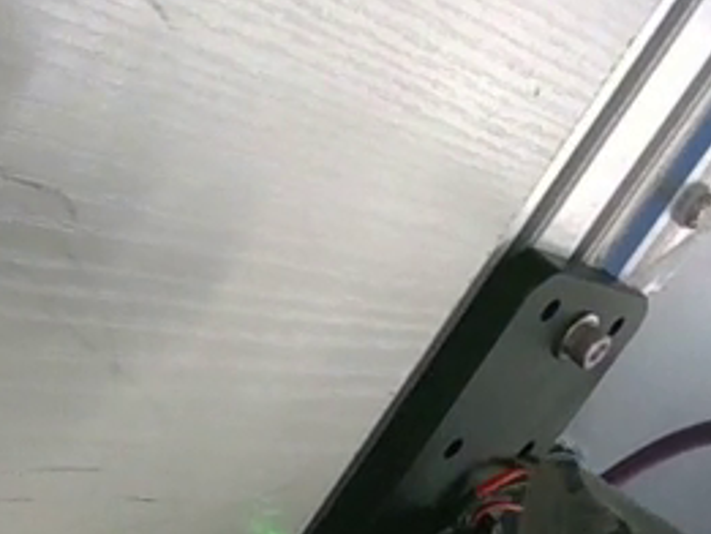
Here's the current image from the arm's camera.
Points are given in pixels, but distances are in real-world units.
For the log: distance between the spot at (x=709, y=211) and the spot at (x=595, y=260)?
approximately 4 centimeters
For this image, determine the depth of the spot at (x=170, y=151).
approximately 17 centimeters
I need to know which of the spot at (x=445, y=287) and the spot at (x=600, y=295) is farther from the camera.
the spot at (x=600, y=295)
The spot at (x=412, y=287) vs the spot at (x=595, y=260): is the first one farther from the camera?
no
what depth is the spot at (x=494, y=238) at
approximately 25 centimeters
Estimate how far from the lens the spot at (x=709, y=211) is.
approximately 32 centimeters
